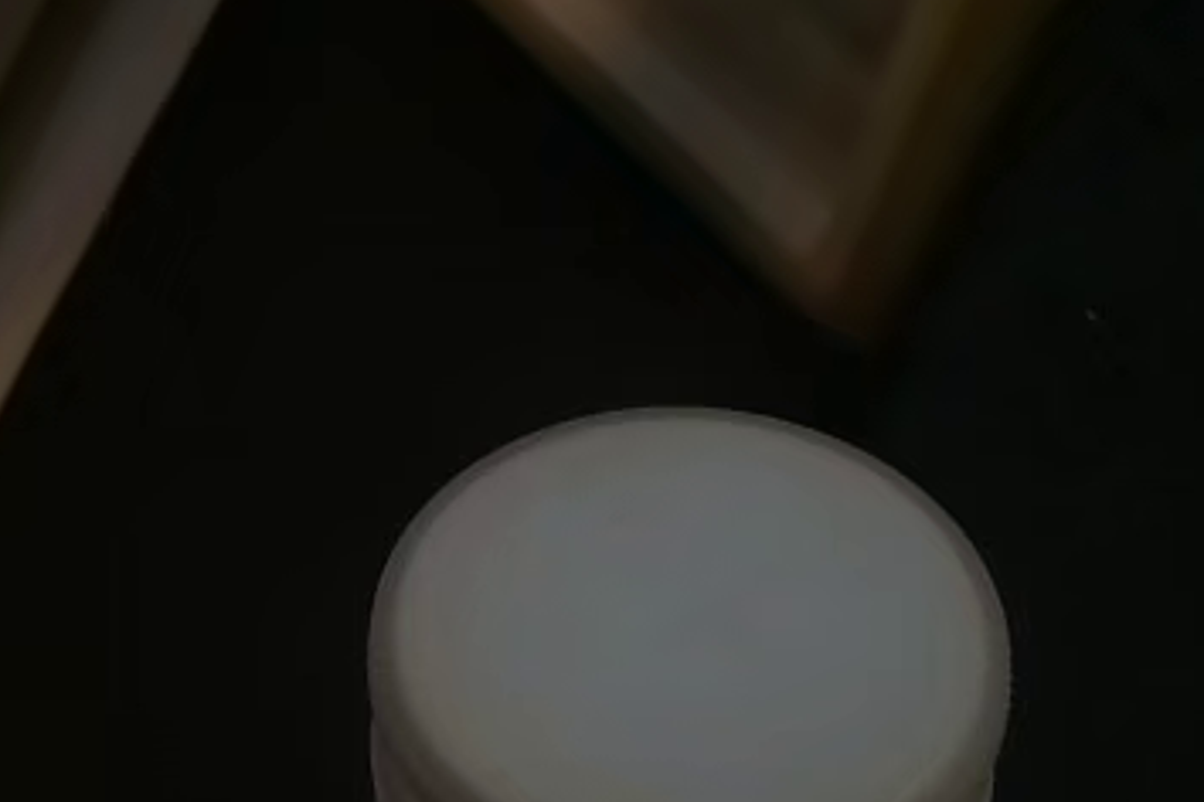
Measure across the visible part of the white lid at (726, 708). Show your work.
Physical size: about 3.4 cm
Opposite edges: (375, 708), (1005, 708)
Size in pixels = 1005 - 375 = 630 px
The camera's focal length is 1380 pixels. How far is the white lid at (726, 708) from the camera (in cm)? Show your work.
Depth = focal length * physical size / size in pixels = 1380 * 3.4 / 630 = 7.4 cm
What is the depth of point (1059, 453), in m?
0.379
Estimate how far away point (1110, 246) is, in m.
0.391
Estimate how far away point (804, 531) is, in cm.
8.3
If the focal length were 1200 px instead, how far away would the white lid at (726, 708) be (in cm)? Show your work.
Depth = focal length * physical size / size in pixels = 1200 * 3.4 / 630 = 6.5 cm
